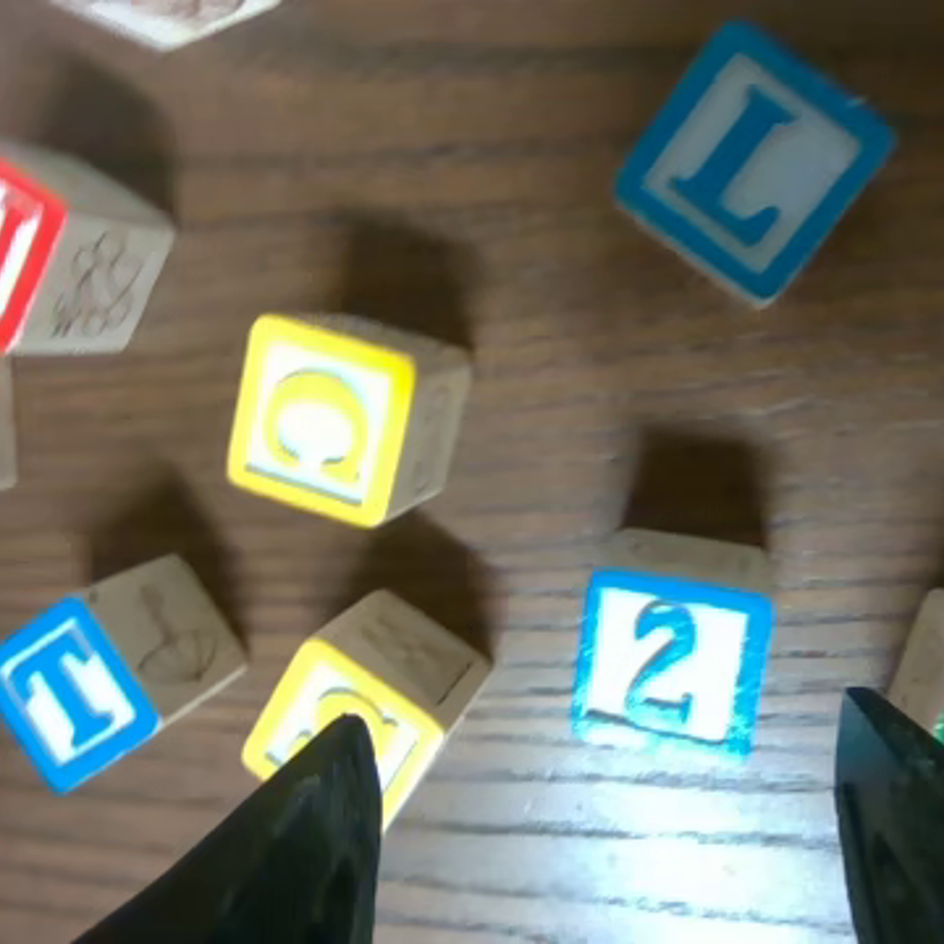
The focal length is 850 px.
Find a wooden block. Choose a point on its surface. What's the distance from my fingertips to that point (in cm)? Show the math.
Where the fingertips would meet: pixel (582, 780), depth ≈ 9.5 cm
Wooden block: pixel (357, 389), depth ≈ 13.9 cm
Ahead = object depth − fingertip depth = 13.9 − 9.5 = 4.4 cm
Right of the fingertips ≈ -3.7 cm
Down from the fingertips ≈ -4.8 cm
Straight-line distance = √(ahead² + right² + down²) = √(4.4² + (-3.7)² + (-4.8)²) = 7.5 cm
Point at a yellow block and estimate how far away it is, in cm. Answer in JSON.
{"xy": [326, 690], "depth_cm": 14.9}
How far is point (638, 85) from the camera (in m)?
0.153
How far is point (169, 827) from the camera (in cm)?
19.6
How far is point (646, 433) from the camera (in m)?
0.162
